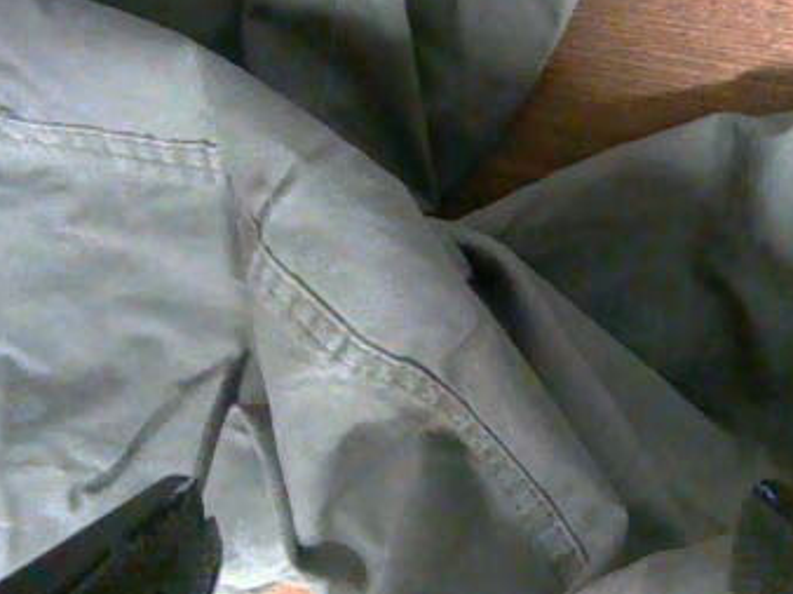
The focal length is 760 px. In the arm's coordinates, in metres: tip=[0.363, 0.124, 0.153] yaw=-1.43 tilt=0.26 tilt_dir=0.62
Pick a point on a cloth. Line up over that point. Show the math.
Cloth: pixel (120, 92)
Spot straight below the gripper: (521, 302)
Error right in the picture ≈ -0.099 m
Error up in the picture ≈ 0.051 m
Picture right, in the arm's axes = (cos(yaw), sin(yaw)) = (cos(-1.43), sin(-1.43)) = (0.140, -0.990)
Picture up, in the arm's axes = (-sin(yaw), cos(yaw)) = (0.990, 0.140)
Move = error right × picture right + error up × picture up = -0.099 × (0.140, -0.990) + 0.051 × (0.990, 0.140) = (0.037, 0.105) m
Target = tip + move = (0.363, 0.124) + (0.037, 0.105) = (0.400, 0.229) m
Distance to move = √(0.037² + 0.105²) = 0.111 m
Already lined up (within 0.02 m)? 0.111 ≥ 0.02, so no
